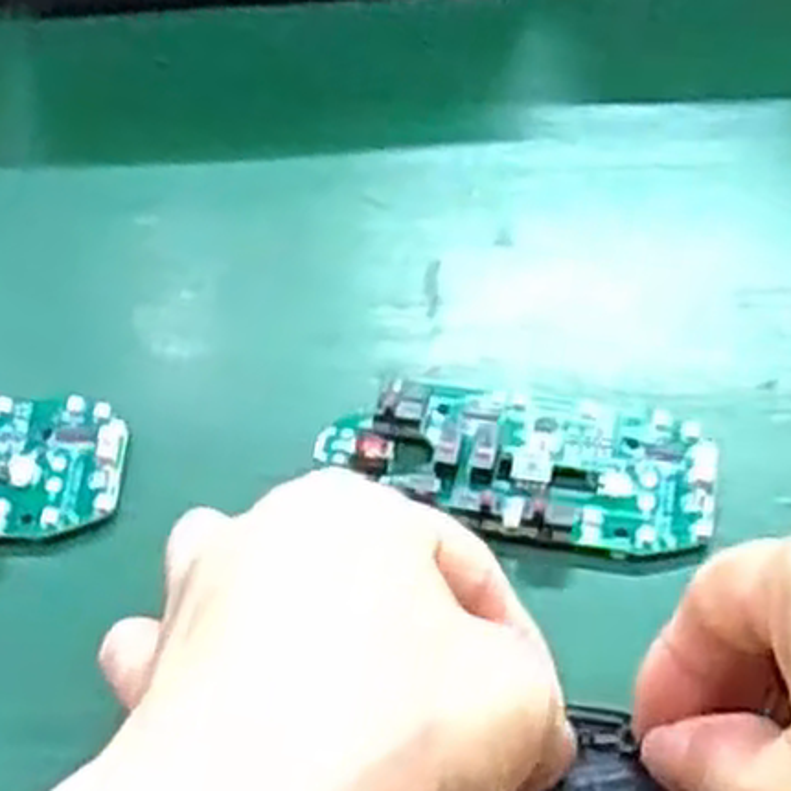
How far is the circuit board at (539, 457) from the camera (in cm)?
35.5
